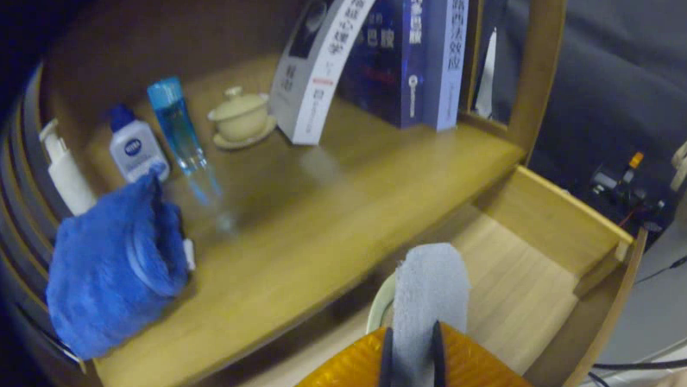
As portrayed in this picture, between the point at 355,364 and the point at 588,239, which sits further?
the point at 588,239

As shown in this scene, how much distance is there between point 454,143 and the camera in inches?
12.03

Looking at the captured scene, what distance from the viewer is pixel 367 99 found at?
375 millimetres

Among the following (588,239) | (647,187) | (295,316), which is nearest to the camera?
(295,316)

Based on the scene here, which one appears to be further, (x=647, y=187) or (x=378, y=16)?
(x=647, y=187)

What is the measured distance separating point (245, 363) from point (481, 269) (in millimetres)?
298

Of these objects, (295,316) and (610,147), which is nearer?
(295,316)

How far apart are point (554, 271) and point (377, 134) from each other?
0.296 m

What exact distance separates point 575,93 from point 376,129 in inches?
32.35

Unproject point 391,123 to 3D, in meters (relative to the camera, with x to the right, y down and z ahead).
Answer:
(0.057, -0.105, 0.351)

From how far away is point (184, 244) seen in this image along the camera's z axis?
8.25 inches

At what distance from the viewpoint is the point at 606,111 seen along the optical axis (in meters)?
0.586

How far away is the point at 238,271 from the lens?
7.76 inches

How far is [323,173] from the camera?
0.284 metres

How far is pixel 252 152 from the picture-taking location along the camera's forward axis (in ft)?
1.111

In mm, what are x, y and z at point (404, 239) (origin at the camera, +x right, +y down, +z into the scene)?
(45, 39, 204)

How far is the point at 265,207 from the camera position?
25.2cm

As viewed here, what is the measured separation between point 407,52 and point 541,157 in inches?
35.88

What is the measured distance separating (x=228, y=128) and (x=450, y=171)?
0.870 feet

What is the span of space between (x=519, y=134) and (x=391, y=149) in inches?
6.09

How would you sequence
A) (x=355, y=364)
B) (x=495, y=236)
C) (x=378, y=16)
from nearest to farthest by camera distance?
(x=355, y=364), (x=378, y=16), (x=495, y=236)

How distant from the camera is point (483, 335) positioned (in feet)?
0.730

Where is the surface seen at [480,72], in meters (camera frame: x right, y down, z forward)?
(0.490, -0.567, 0.919)
